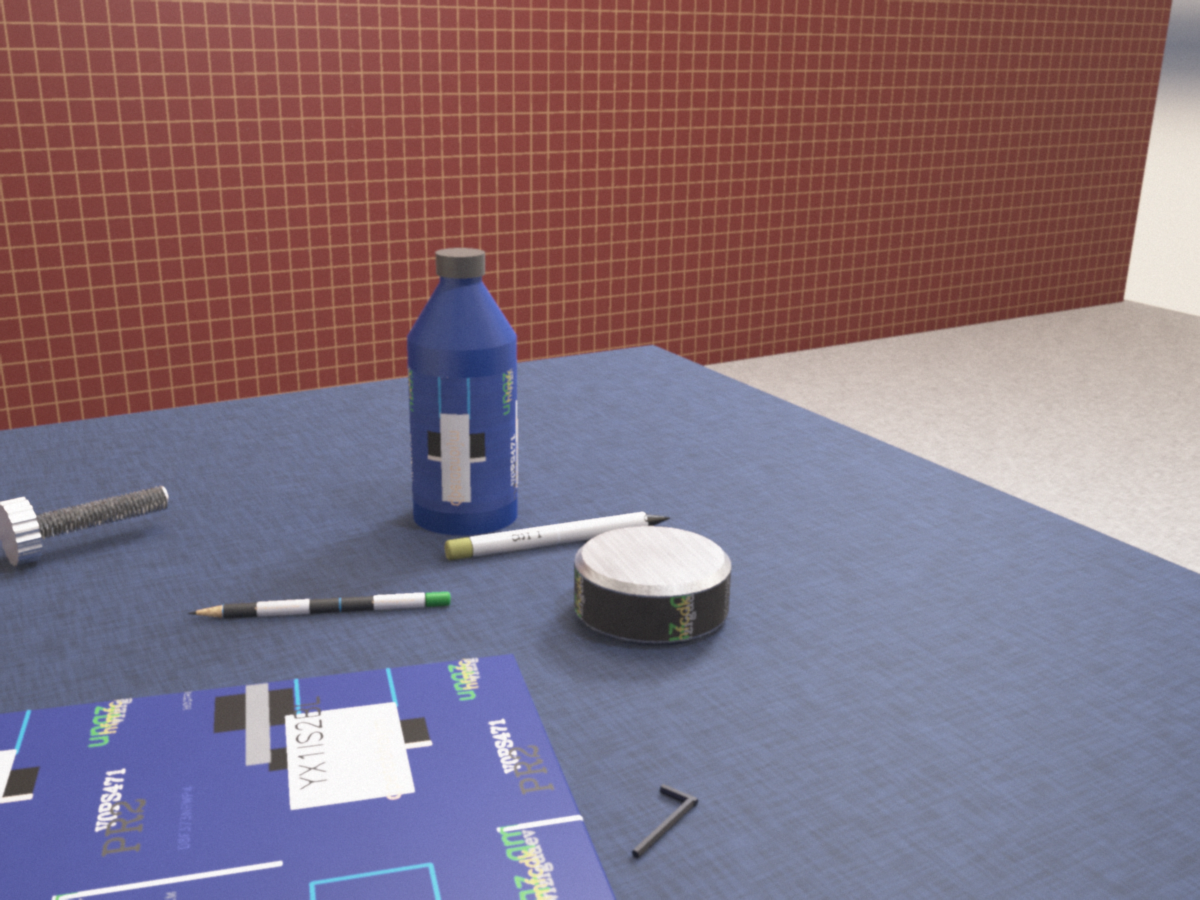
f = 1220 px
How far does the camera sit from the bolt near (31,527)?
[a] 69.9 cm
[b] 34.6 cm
[a]
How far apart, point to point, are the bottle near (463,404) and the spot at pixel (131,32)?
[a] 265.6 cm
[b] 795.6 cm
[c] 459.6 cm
[a]
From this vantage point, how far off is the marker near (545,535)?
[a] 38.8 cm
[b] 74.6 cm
[b]
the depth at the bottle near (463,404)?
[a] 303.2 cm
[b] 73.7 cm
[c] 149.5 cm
[b]
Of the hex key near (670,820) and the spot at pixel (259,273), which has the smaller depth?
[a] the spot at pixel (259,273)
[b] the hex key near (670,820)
[b]
